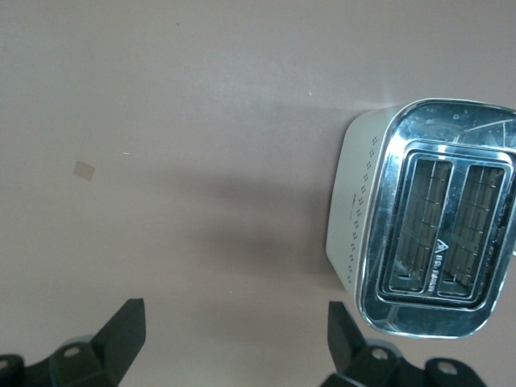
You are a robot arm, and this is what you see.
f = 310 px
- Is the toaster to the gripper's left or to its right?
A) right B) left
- A
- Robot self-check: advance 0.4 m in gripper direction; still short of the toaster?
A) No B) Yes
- A
